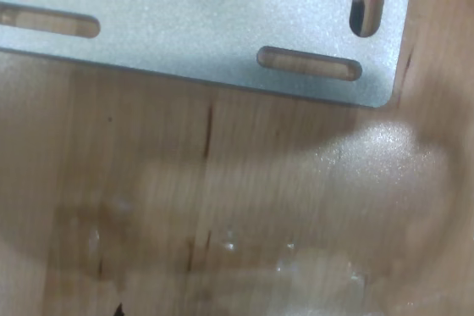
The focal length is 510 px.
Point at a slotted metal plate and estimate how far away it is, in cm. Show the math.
Pixel: (206, 43)
Opposite edges: (34, 53), (399, 53)
Size in pixels = 399 − 34 = 365 px
Physical size ≈ 10.6 cm
Distance from the camera = focal length × physical size / size in pixels = 510 × 10.6 / 365 = 14.8 cm
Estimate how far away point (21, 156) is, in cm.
15.8
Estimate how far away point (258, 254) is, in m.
0.168
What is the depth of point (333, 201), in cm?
16.6
